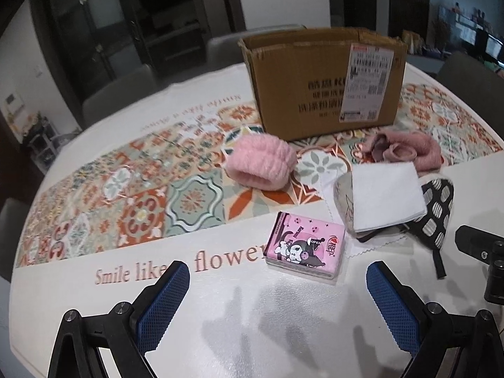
- Comparing the cardboard box at pixel 298,69 with the pink tissue pack, is it an error to call the cardboard box at pixel 298,69 the smaller one?
- yes
- Someone mistakenly called the bigger of these two the smaller one. Which did they call smaller, the pink cloth at pixel 261,161 or the cardboard box at pixel 298,69?
- the cardboard box
